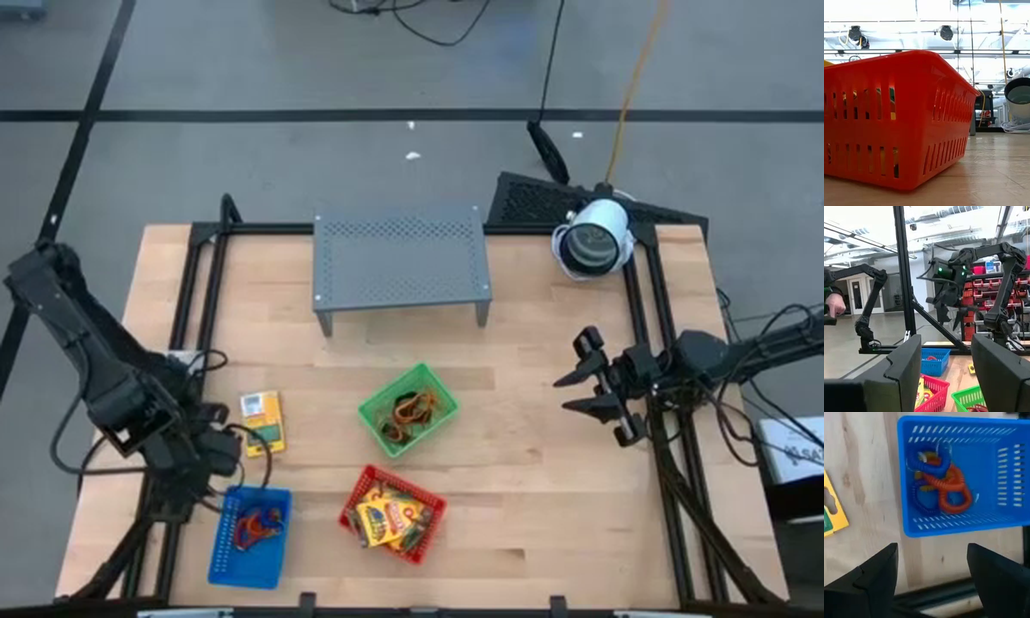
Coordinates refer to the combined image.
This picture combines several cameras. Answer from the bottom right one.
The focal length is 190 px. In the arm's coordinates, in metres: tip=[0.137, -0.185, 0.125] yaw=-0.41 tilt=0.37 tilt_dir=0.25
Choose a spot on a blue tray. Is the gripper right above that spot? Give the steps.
Blue tray: at (1018, 481)
Going straight down, the gripper lands at: (904, 526)
Error right in the picture ≈ 0.149 m
Error up in the picture ≈ 0.048 m
Picture right, in the arm's axes = (cos(yaw), sin(yaw)) = (cos(-0.41), sin(-0.41)) = (0.917, -0.399)
Picture up, in the arm's axes = (-sin(yaw), cos(yaw)) = (0.399, 0.917)
Move = error right * picture right + error up * picture up = 0.149 * (0.917, -0.399) + 0.048 * (0.399, 0.917) = (0.156, -0.015) m
Goal = tip + move = (0.137, -0.185) + (0.156, -0.015) = (0.293, -0.200) m
Length of the move = sqrt(0.156^2 + (-0.015)^2) = 0.157 m
Lined up (within 0.02 m)? 0.157 >= 0.02, so no
